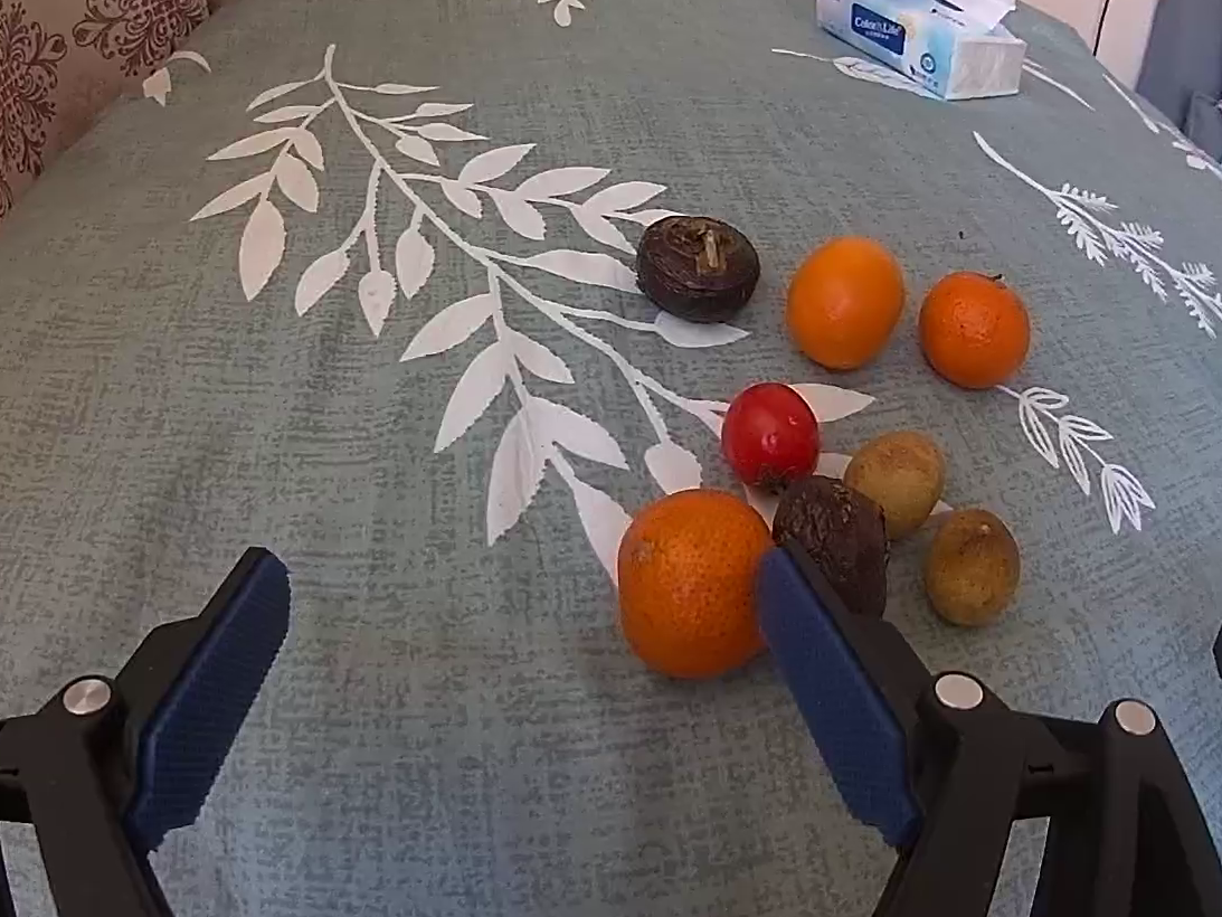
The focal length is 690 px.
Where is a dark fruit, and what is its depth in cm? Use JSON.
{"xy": [699, 267], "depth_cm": 20.1}
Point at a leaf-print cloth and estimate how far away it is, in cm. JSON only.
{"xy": [475, 848], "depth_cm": 10.9}
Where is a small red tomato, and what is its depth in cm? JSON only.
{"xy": [767, 433], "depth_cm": 15.7}
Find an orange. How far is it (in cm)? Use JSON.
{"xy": [687, 565], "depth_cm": 12.1}
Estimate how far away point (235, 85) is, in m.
0.336
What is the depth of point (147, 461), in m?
0.169
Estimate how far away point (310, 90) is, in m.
0.321
